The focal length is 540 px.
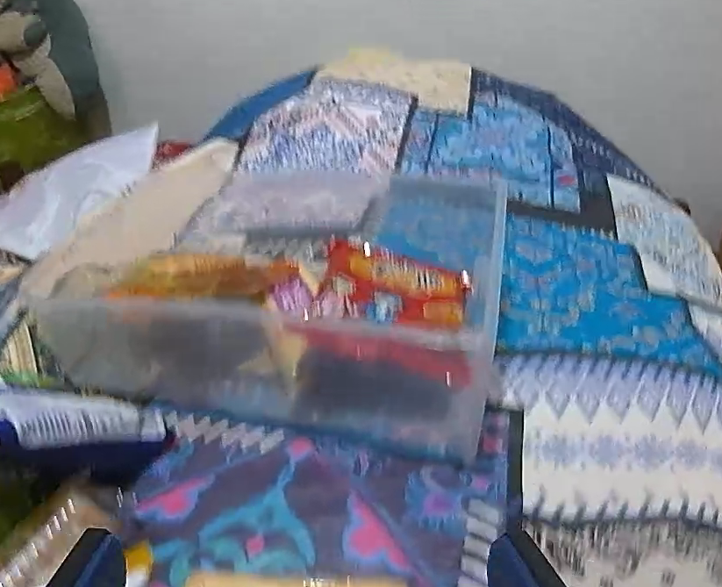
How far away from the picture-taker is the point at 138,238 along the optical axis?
479 mm

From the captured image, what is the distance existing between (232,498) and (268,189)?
360mm

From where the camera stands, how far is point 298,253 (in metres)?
0.398

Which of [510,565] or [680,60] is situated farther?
[680,60]

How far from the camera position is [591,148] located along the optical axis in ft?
2.048

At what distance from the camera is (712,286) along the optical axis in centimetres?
44.2

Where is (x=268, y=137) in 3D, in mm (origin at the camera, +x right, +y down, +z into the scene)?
(-99, -178, 590)

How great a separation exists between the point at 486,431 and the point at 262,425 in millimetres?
113

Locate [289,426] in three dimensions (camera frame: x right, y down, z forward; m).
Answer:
(-0.036, 0.066, 0.263)

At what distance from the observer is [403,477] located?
0.232m

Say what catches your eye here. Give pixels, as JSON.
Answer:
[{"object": "part-filled clear bin", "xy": [281, 327]}]

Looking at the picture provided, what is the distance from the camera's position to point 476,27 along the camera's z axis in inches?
50.36

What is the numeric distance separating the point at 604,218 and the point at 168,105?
1476 mm

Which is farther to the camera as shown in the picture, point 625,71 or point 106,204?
point 625,71

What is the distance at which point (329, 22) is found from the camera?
1.363 m

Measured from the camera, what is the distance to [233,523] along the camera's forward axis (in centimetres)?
20.8

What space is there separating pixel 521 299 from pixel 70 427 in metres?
0.277

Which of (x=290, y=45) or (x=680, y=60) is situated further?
(x=290, y=45)
